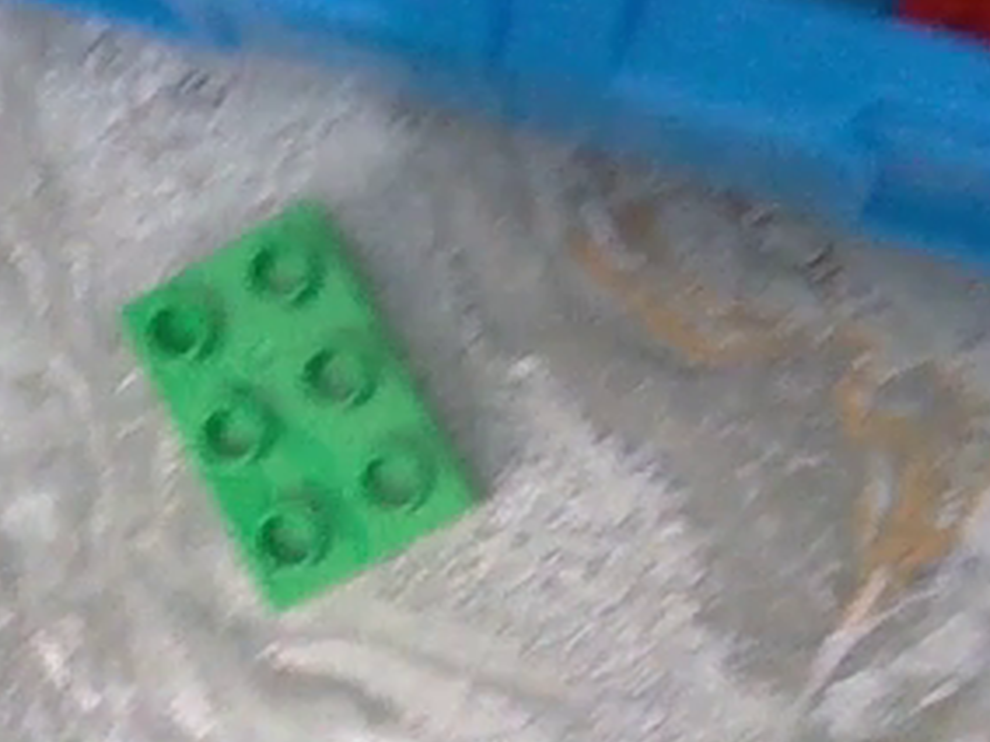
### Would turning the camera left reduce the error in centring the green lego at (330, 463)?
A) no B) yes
B

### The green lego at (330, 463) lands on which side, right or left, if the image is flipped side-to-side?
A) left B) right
B

